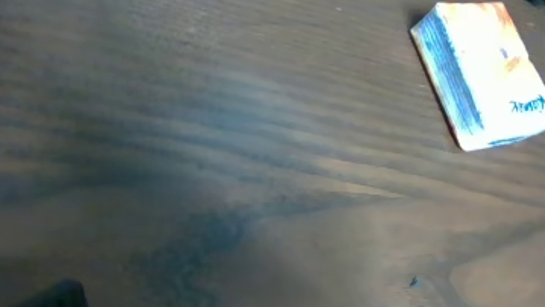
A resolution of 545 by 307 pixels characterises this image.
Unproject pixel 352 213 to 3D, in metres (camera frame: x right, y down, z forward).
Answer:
(0.034, 0.025, 0.204)

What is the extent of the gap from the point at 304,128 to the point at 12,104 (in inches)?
4.21

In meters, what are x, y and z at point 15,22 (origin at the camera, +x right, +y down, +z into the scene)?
(-0.091, -0.047, 0.184)

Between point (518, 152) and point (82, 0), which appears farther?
point (518, 152)

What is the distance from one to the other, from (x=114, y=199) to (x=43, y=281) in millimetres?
32

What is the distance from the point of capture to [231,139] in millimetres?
197

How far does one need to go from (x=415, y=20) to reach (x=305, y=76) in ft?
0.272

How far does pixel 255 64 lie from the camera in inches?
8.40

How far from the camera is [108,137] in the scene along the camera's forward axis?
0.593 feet

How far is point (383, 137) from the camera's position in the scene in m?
0.223

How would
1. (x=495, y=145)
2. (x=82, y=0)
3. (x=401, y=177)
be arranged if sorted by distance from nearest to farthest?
(x=82, y=0), (x=401, y=177), (x=495, y=145)

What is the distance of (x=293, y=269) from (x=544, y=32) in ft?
0.773

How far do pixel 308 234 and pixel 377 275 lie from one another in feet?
0.109

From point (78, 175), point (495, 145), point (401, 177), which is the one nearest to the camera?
point (78, 175)

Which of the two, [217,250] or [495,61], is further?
[495,61]

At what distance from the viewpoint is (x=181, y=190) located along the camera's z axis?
0.183m

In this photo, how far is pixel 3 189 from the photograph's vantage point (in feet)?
0.537

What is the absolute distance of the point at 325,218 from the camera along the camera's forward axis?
0.199m

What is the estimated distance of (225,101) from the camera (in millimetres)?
202

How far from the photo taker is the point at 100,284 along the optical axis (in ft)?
0.535

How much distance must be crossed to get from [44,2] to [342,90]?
12.5 cm

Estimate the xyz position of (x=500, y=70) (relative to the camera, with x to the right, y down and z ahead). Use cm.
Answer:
(11.2, -4.1, 23.0)

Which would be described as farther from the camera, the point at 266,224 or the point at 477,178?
the point at 477,178
